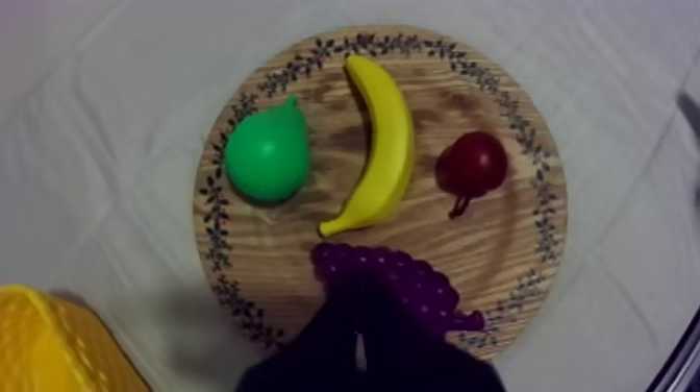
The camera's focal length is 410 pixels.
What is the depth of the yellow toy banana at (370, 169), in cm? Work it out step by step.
Physical size ≈ 12.8 cm
Edges: (361, 226), (386, 71)
Size in the image = sqrt((386 - 361)^2 + (226 - 71)^2) = 157 px
Depth = focal length * physical size / size in the image = 410 * 12.8 / 157 = 33.4 cm
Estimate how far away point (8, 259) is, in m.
0.337
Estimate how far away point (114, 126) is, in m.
0.361
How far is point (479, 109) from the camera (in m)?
0.347
